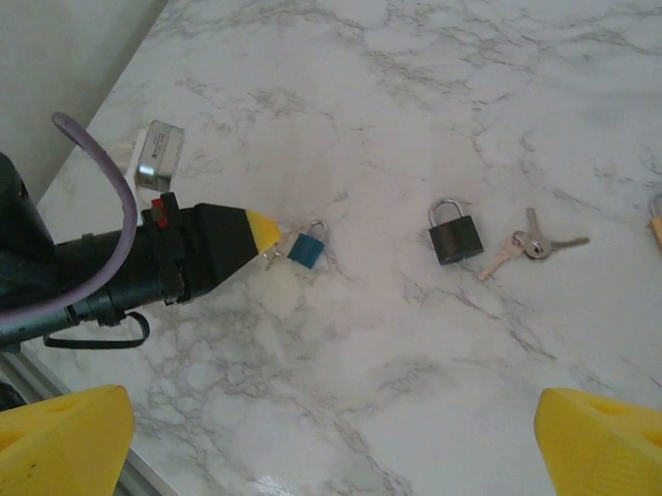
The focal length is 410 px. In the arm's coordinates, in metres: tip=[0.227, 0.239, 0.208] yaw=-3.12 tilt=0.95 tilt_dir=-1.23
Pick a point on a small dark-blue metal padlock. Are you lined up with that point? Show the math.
Small dark-blue metal padlock: pixel (306, 250)
Where the gripper would land, going straight down: (460, 435)
Gap right in the picture ≈ -0.103 m
Gap up in the picture ≈ 0.141 m
Picture right, in the arm's axes = (cos(yaw), sin(yaw)) = (cos(-3.12), sin(-3.12)) = (-1.000, -0.022)
Picture up, in the arm's axes = (-sin(yaw), cos(yaw)) = (0.022, -1.000)
Move = gap right × picture right + gap up × picture up = -0.103 × (-1.000, -0.022) + 0.141 × (0.022, -1.000) = (0.106, -0.139) m
Target = tip + move = (0.227, 0.239) + (0.106, -0.139) = (0.333, 0.100) m
Length of the move = √(0.106² + (-0.139)²) = 0.175 m
Lined up (within 0.02 m)? 0.175 ≥ 0.02, so no
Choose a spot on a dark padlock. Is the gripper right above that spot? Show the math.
Dark padlock: pixel (456, 240)
Where the gripper would land, going straight down: (460, 435)
Gap right in the picture ≈ 0.016 m
Gap up in the picture ≈ 0.126 m
Picture right, in the arm's axes = (cos(yaw), sin(yaw)) = (cos(-3.12), sin(-3.12)) = (-1.000, -0.022)
Picture up, in the arm's axes = (-sin(yaw), cos(yaw)) = (0.022, -1.000)
Move = gap right × picture right + gap up × picture up = 0.016 × (-1.000, -0.022) + 0.126 × (0.022, -1.000) = (-0.013, -0.126) m
Target = tip + move = (0.227, 0.239) + (-0.013, -0.126) = (0.214, 0.113) m
Length of the move = √((-0.013)² + (-0.126)²) = 0.127 m
Lined up (within 0.02 m)? 0.127 ≥ 0.02, so no
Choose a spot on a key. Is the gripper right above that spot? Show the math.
Key: pixel (513, 245)
Where the gripper would land, going straight down: (460, 435)
Gap right in the picture ≈ 0.053 m
Gap up in the picture ≈ 0.120 m
Picture right, in the arm's axes = (cos(yaw), sin(yaw)) = (cos(-3.12), sin(-3.12)) = (-1.000, -0.022)
Picture up, in the arm's axes = (-sin(yaw), cos(yaw)) = (0.022, -1.000)
Move = gap right × picture right + gap up × picture up = 0.053 × (-1.000, -0.022) + 0.120 × (0.022, -1.000) = (-0.050, -0.121) m
Target = tip + move = (0.227, 0.239) + (-0.050, -0.121) = (0.177, 0.118) m
Length of the move = √((-0.050)² + (-0.121)²) = 0.131 m
Lined up (within 0.02 m)? 0.131 ≥ 0.02, so no
